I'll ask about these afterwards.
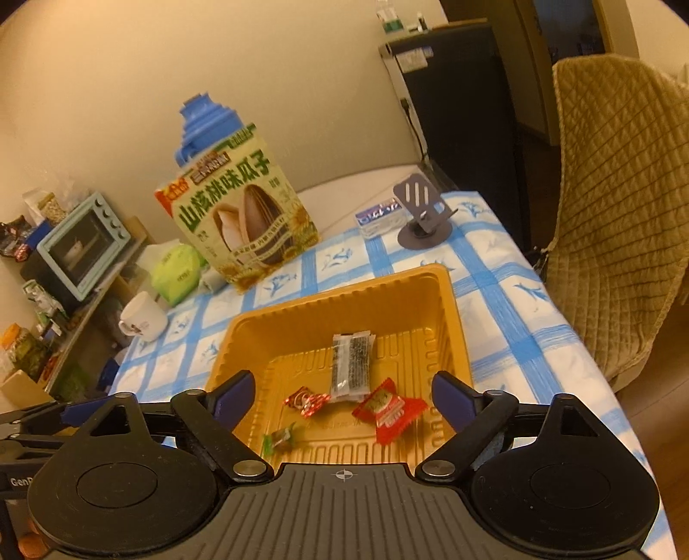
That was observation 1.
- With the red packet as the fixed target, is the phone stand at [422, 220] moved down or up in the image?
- Down
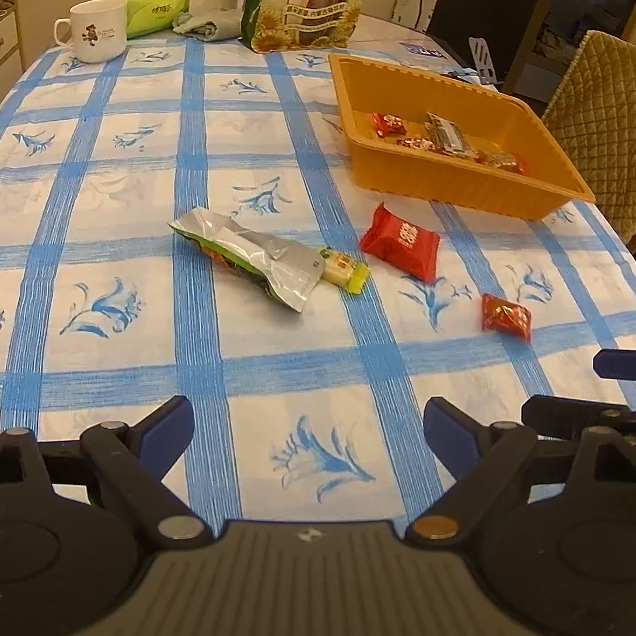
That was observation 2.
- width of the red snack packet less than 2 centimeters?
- No
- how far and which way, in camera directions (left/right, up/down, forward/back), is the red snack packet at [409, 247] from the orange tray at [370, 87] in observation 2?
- Right 0.3 centimeters, down 21.5 centimeters and back 14.9 centimeters
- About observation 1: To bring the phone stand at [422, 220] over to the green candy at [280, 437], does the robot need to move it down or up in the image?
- Down
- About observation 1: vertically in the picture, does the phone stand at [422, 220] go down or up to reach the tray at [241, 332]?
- Down
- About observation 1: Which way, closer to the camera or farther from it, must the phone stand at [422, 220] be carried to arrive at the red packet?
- Closer
